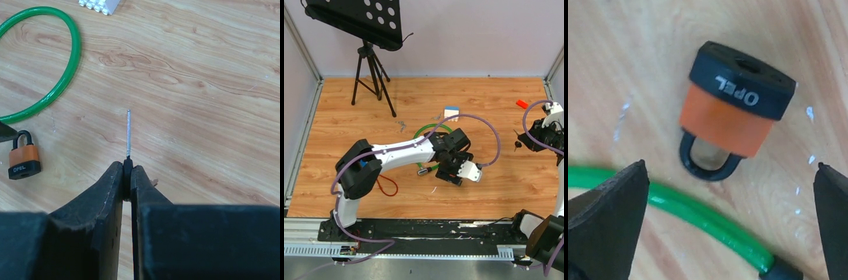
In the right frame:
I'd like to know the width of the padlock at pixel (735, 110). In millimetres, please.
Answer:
Looks like 41 mm.
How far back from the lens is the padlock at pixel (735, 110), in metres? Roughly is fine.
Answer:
Close to 0.16 m.
